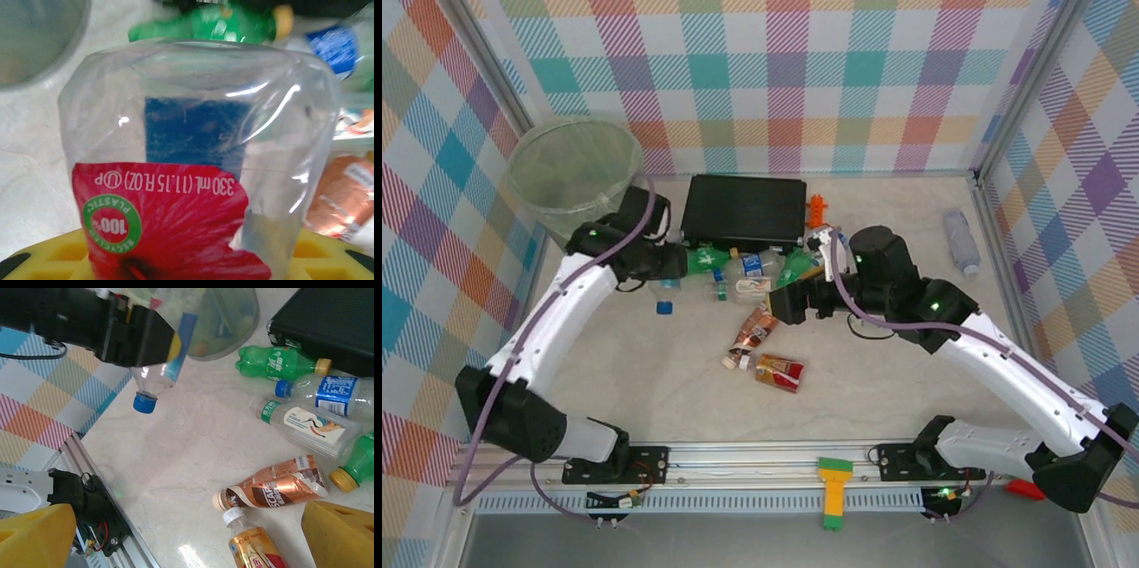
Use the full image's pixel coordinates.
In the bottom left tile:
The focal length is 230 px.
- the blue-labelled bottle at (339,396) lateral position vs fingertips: right: 21 cm
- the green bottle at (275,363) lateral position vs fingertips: right: 15 cm
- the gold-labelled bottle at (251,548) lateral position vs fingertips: right: 8 cm
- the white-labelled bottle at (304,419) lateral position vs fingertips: right: 17 cm
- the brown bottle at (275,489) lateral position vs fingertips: right: 12 cm
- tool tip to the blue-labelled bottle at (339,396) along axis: 24 cm
